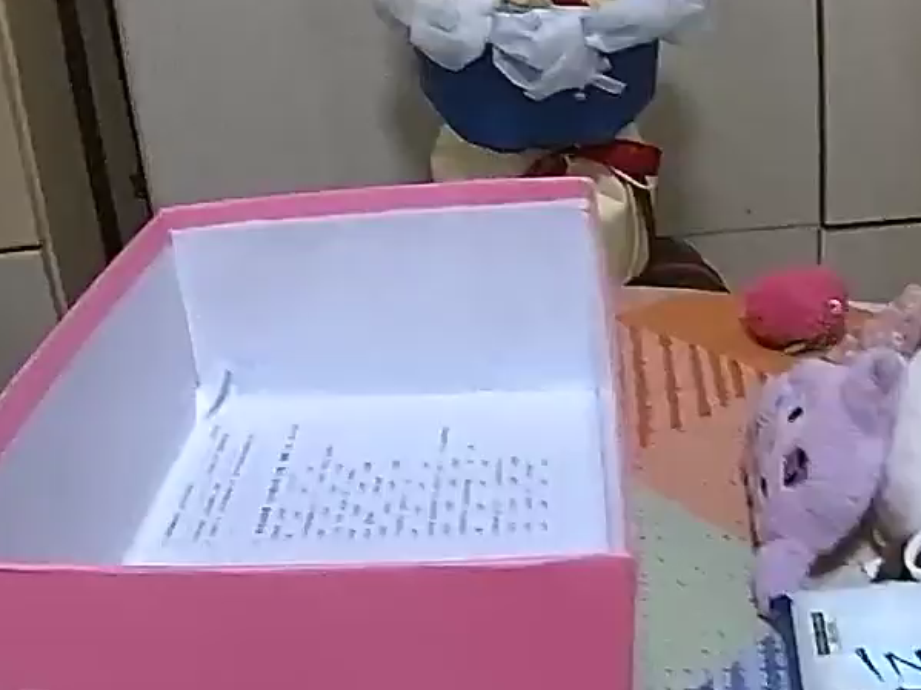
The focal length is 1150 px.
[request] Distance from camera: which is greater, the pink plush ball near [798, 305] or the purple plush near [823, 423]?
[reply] It's the pink plush ball.
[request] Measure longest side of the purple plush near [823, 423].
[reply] Estimated 8.7 centimeters.
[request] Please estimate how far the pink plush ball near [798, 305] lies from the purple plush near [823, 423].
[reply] roughly 21.1 centimeters
